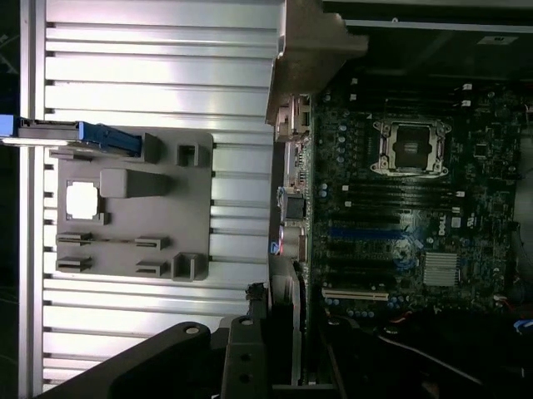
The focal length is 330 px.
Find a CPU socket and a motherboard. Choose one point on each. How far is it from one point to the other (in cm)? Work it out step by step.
CPU socket: at (411, 145), depth: about 42.3 cm
Motherboard: at (408, 161), depth: about 42.4 cm
Gap in the image plane: about 2.2 cm
Depth gap = 42.4 - 42.3 = 0.1 cm
Distance = sqrt(gap in the image plane^2 + depth gap^2) = sqrt(2.2^2 + 0.1^2) = 2.2 cm
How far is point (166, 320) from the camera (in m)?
0.47
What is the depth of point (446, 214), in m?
0.43
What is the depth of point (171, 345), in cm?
9.1
